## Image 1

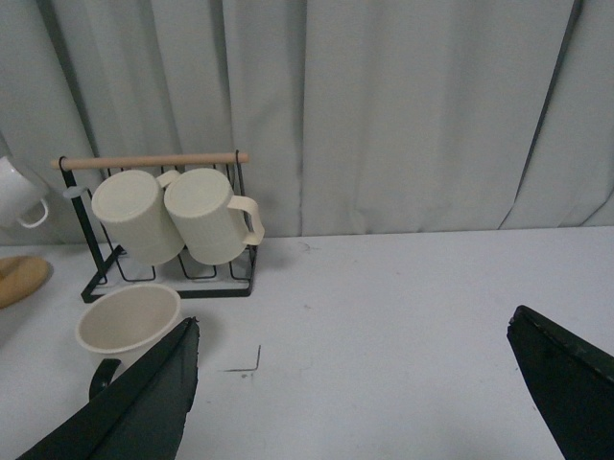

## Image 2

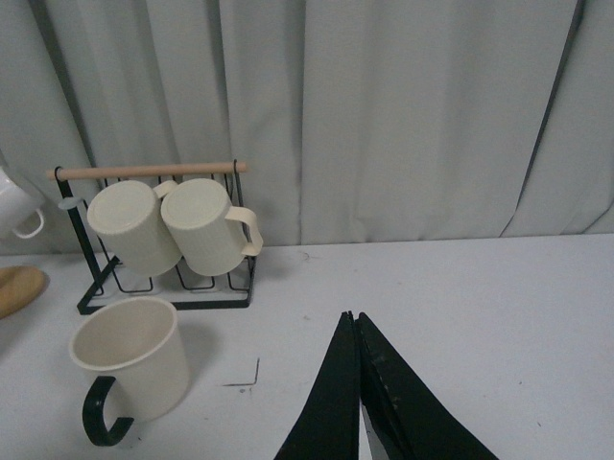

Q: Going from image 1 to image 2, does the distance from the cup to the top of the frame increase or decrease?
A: increase
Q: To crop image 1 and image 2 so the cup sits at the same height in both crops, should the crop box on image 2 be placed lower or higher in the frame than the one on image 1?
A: lower
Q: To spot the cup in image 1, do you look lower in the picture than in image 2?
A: no
